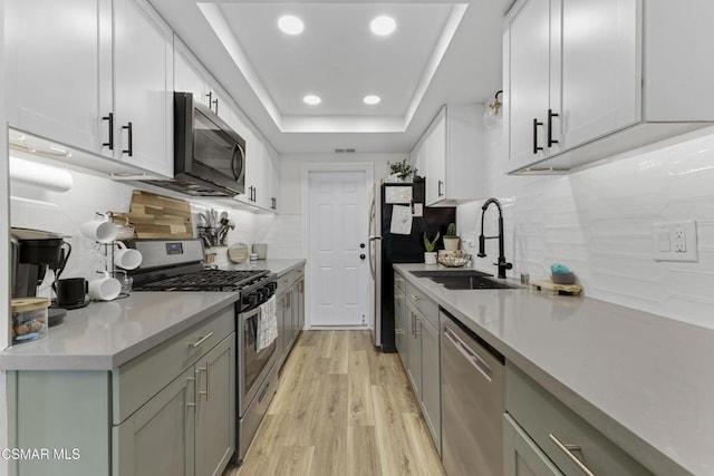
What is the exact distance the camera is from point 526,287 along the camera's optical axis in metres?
1.90

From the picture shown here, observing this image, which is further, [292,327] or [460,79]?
[292,327]

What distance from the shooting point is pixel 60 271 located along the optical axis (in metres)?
1.30

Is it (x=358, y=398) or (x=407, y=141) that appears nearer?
(x=358, y=398)

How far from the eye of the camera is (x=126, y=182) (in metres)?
1.81

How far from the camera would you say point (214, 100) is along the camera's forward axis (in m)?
2.30

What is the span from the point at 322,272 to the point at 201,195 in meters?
2.19

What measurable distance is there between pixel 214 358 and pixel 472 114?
2.55 m

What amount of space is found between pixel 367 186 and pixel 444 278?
201 cm

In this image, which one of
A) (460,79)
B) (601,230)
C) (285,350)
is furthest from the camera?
(285,350)

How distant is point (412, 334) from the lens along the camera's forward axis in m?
2.45

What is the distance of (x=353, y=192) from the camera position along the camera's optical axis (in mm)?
4371

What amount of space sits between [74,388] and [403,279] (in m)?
2.29

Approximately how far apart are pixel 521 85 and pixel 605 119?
0.60 meters

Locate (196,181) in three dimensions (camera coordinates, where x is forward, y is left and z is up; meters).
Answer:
(1.93, 0.91, 0.32)

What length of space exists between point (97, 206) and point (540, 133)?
2.02 metres

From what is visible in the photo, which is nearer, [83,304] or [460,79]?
[83,304]

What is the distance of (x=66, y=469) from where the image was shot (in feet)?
2.80

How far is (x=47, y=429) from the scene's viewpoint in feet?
2.83

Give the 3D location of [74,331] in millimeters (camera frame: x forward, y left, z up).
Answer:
(1015, 848, -281)

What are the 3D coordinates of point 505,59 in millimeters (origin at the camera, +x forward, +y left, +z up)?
(1648, -726, 870)

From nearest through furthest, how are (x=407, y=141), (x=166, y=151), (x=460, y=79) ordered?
(x=166, y=151), (x=460, y=79), (x=407, y=141)

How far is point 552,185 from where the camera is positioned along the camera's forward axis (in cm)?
179
